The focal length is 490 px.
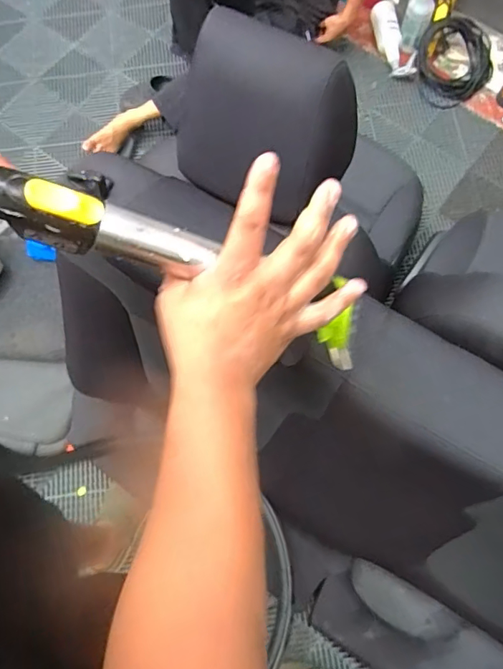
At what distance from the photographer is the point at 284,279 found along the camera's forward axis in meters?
0.37

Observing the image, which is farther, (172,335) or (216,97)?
(216,97)

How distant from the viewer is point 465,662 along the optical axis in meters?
1.09

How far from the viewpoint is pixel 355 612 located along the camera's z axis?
111.5 cm

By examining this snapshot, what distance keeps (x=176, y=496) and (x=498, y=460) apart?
405 millimetres

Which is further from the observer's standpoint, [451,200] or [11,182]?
[451,200]

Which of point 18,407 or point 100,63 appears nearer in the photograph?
point 18,407

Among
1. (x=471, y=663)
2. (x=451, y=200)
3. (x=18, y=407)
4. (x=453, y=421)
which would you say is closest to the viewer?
(x=453, y=421)

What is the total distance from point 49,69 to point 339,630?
186.3cm

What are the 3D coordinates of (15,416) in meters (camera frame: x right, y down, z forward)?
(-0.623, 0.218, 1.309)

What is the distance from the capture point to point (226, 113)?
59.5 centimetres

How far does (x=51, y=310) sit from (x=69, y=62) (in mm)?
889

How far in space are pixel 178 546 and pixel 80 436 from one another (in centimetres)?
98.2

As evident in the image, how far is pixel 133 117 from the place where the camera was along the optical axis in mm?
1531

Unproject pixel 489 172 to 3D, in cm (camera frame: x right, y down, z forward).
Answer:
(78.2, -53.1, 156.9)

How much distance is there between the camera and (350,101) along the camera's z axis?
1.829ft

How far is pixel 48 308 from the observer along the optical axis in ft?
4.55

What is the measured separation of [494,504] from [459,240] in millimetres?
804

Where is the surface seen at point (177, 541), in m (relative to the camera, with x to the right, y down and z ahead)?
(-0.049, 0.137, 0.322)

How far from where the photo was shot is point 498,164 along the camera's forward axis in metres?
1.57

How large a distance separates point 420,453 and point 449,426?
5.8 centimetres

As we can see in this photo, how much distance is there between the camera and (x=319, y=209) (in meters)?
0.36

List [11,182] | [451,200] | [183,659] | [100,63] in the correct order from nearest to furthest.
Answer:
1. [183,659]
2. [11,182]
3. [451,200]
4. [100,63]
